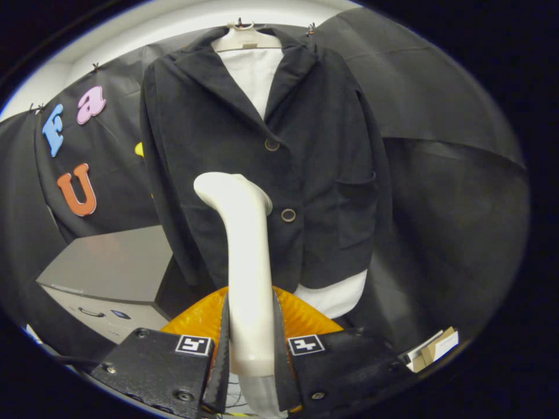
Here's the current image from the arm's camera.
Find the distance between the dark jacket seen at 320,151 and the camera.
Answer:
around 28.5cm
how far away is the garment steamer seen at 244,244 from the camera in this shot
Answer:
around 13.2cm
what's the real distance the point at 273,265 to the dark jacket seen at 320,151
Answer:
around 22.7cm
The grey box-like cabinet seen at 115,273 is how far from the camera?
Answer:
around 25.5cm
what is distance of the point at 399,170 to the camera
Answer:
around 53.3cm
